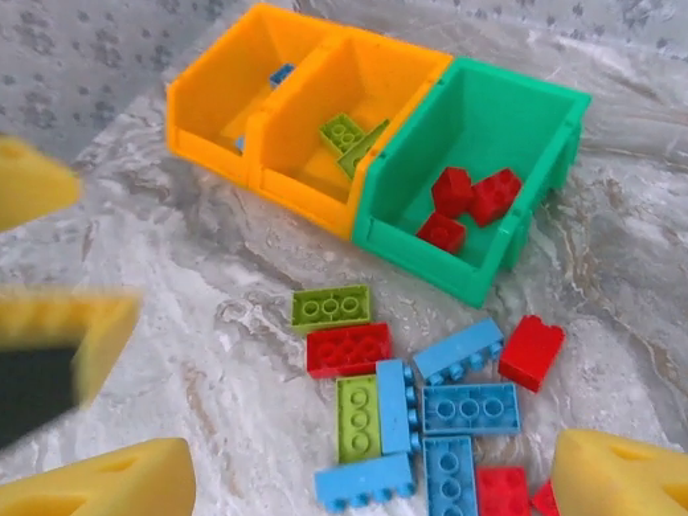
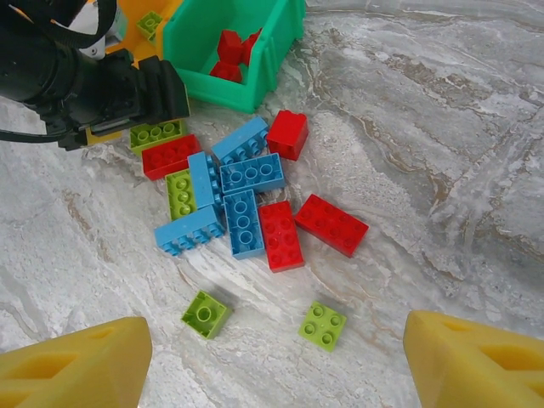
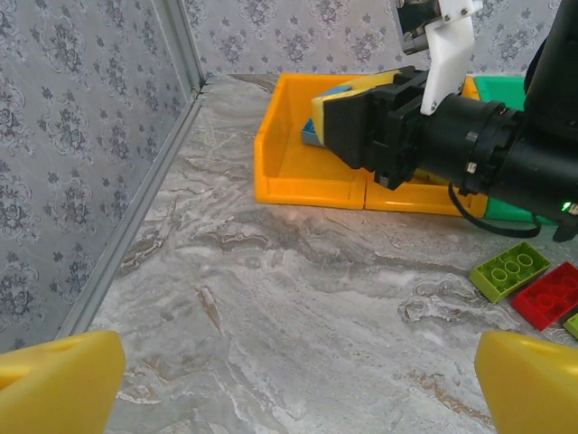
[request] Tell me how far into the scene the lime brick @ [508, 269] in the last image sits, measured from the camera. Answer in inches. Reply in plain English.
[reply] It's roughly 13.1 inches from the lens.
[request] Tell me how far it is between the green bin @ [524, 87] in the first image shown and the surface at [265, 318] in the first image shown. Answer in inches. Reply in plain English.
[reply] Roughly 11.3 inches in a straight line.
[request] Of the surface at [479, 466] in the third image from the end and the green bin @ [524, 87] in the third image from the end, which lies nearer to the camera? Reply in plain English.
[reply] The surface at [479, 466] in the third image from the end is closest.
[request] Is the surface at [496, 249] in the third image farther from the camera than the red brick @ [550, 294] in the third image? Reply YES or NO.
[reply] YES
